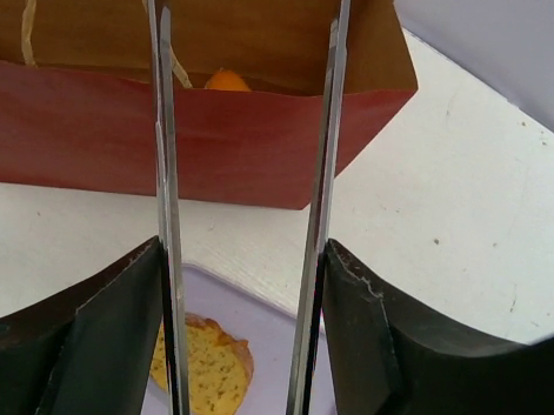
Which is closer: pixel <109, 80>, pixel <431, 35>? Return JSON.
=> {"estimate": "pixel <109, 80>"}
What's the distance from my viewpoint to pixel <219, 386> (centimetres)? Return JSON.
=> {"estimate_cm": 42.3}
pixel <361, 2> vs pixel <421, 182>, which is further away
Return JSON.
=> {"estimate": "pixel <421, 182>"}
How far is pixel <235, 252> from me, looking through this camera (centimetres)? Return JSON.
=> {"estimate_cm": 47.8}
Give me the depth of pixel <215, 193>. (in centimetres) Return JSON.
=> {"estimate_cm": 44.3}
